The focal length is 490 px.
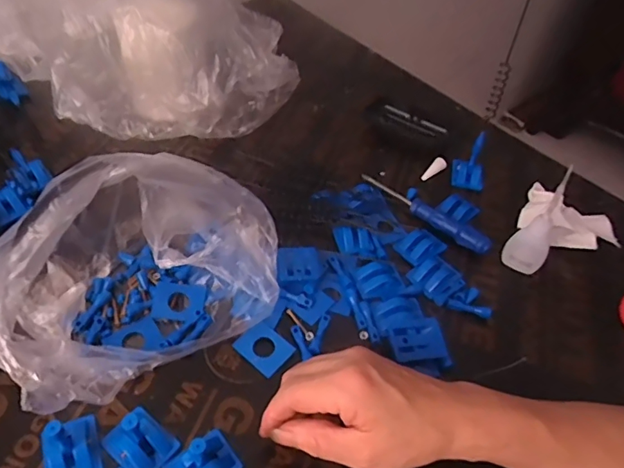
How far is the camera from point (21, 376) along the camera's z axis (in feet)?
0.889

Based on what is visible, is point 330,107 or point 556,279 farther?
point 330,107

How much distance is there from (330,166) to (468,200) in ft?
0.511

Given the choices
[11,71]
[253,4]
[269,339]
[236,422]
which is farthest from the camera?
[253,4]

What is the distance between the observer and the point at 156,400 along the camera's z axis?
14.17 inches

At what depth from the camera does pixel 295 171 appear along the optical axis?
53.2 cm

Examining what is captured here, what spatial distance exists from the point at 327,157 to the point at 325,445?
34.3 centimetres

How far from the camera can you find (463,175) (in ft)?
1.795

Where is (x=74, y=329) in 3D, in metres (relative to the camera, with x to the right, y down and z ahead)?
(-0.185, 0.075, 0.382)

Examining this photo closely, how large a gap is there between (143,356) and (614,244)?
0.439m

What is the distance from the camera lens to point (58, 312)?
38.4cm

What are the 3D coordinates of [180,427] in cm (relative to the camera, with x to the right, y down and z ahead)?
(-9.4, 13.8, 34.8)

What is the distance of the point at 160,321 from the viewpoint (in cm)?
40.2

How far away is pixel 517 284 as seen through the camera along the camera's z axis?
0.458 m

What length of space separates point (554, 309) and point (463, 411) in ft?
0.623

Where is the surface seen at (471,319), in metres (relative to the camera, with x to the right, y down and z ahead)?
(0.140, 0.074, 0.427)

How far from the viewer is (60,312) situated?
385 mm

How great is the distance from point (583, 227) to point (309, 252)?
0.267m

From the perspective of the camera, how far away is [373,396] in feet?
0.943

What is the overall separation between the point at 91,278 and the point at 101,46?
9.49 inches

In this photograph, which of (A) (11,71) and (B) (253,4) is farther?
(B) (253,4)

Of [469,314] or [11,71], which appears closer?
[469,314]

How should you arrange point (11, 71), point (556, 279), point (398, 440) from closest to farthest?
point (398, 440) < point (556, 279) < point (11, 71)
